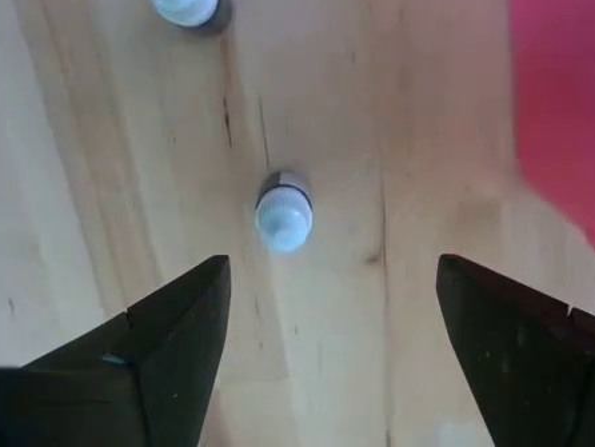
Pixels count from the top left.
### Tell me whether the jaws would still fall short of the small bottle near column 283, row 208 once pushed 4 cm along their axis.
Nope

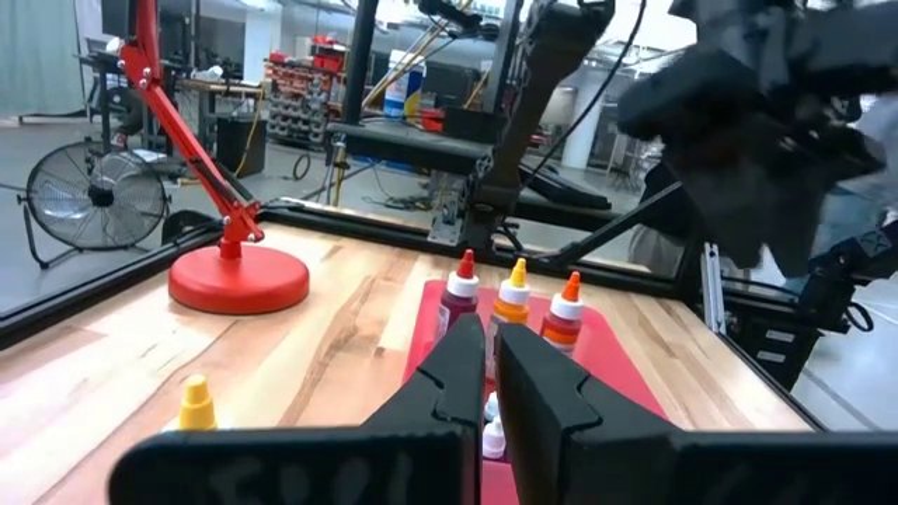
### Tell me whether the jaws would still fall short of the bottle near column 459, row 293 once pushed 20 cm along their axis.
Yep

